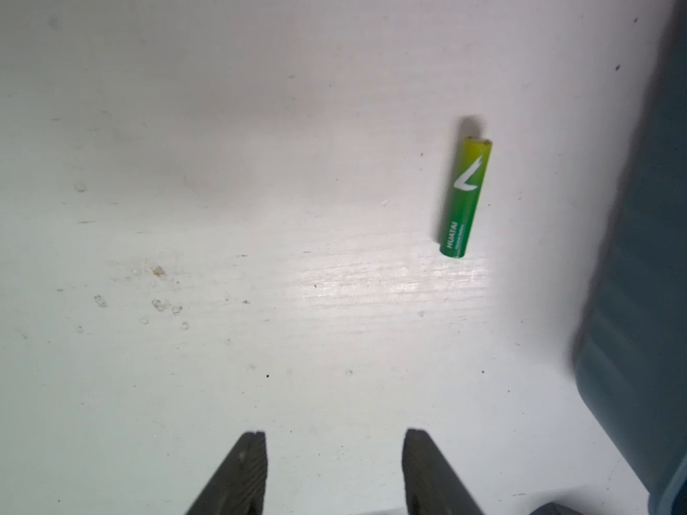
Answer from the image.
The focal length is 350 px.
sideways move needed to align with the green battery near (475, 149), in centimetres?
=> Approximately 4.7 centimetres right.
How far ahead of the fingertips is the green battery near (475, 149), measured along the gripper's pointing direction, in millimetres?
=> Still 59 millimetres.
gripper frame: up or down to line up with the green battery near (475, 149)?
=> Move the gripper up.
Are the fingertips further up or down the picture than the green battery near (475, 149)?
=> In the picture, the fingertips appear further down.
